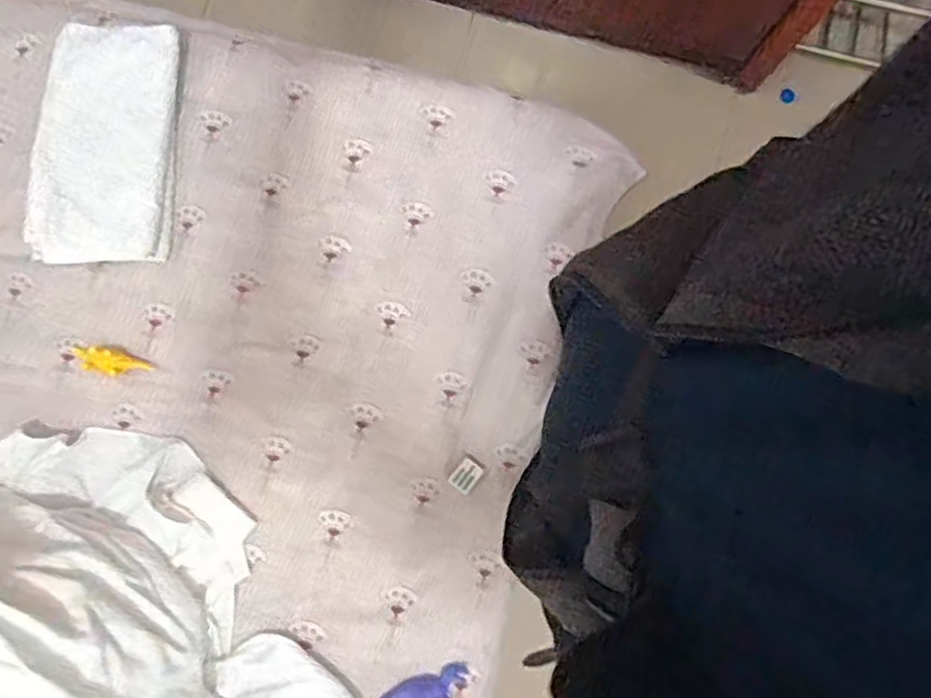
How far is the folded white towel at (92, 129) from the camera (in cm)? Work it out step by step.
Opposite edges: (107, 26), (96, 263)
Physical size ~ 34.9 cm
Size in the image = sqrt((107 - 96)**2 + (263 - 26)**2) = 237 px
Focal length ~ 700 px
Distance from the camera = focal length * physical size / size in the image = 700 * 34.9 / 237 = 103.1 cm
